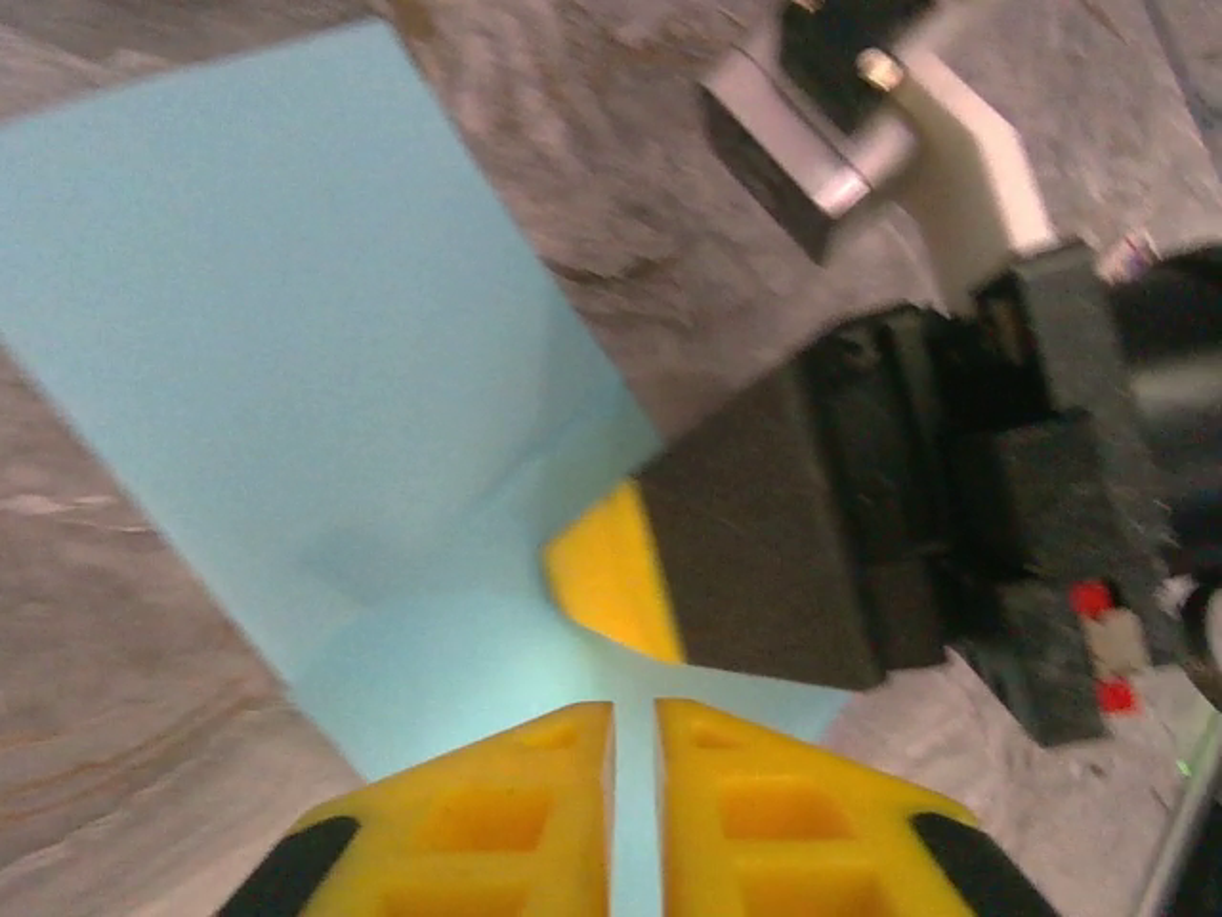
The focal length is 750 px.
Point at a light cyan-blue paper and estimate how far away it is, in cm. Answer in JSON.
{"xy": [273, 291], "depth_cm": 14.6}
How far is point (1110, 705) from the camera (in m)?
0.104
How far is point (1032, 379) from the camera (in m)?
0.101
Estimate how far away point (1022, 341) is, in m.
0.101
